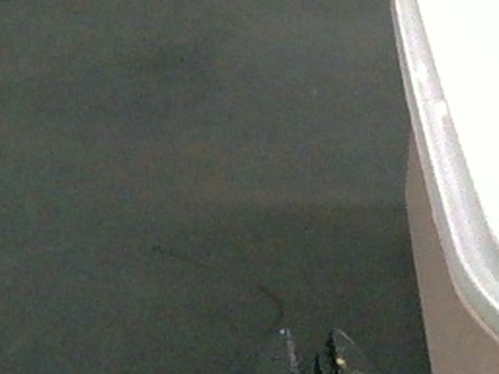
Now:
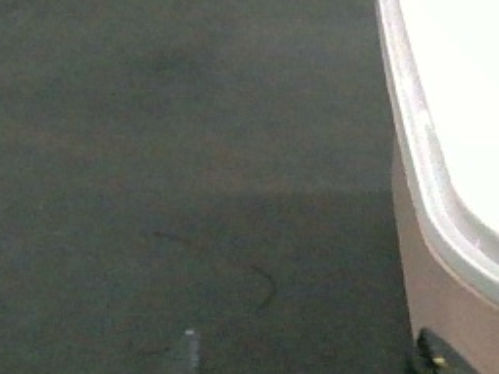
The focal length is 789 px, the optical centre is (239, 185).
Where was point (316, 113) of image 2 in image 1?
[324, 116]
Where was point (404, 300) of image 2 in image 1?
[419, 325]
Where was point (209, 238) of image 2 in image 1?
[211, 254]
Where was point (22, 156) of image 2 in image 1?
[14, 163]
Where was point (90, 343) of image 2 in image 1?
[84, 373]
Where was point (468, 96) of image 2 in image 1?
out of view
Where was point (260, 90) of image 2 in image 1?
[264, 91]
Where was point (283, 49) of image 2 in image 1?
[289, 46]
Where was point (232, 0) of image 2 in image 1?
out of view
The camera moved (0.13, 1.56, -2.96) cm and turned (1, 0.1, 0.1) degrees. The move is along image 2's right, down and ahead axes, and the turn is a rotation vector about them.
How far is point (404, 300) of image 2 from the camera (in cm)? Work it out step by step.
Same point in image 1: (419, 325)
Lens distortion: small
Corrected for the turn = (419, 325) rotated by (-1, -0.1, -0.1) degrees = (418, 339)
Shift in y = 339 − 300 = 39 px
Pixels from centre = 339 − 185 = 154 px
Depth = (focal length × move down − pixels from centre × move ahead) ÷ shift = (789 × 1.56 − 154 × (-2.96)) ÷ 39 = (1230.84 − (-455.84)) ÷ 39 = 1686.68 ÷ 39 = 43.2 cm
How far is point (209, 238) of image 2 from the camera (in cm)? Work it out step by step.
Same point in image 1: (211, 254)
Lens distortion: small
Corrected for the turn = (211, 254) rotated by (-1, -0.1, -0.1) degrees = (210, 268)
Shift in y = 268 − 238 = 30 px
Pixels from centre = 268 − 185 = 83 px
Depth = (focal length × move down − pixels from centre × move ahead) ÷ shift = (789 × 1.56 − 83 × (-2.96)) ÷ 30 = (1230.84 − (-245.68)) ÷ 30 = 1476.52 ÷ 30 = 49.2 cm
